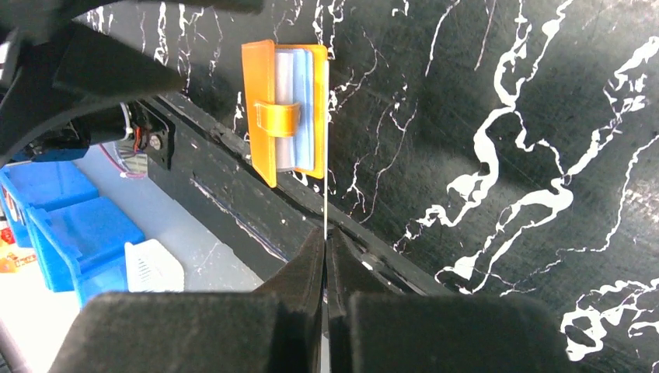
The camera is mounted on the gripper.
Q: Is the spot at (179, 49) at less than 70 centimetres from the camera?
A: yep
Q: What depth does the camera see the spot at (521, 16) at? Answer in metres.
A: 0.174 metres
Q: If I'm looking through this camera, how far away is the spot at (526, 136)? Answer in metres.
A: 0.191 metres
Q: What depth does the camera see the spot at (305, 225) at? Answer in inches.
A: 13.0 inches
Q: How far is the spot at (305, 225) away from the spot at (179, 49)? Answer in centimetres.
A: 22.7 centimetres
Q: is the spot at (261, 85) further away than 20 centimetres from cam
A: yep
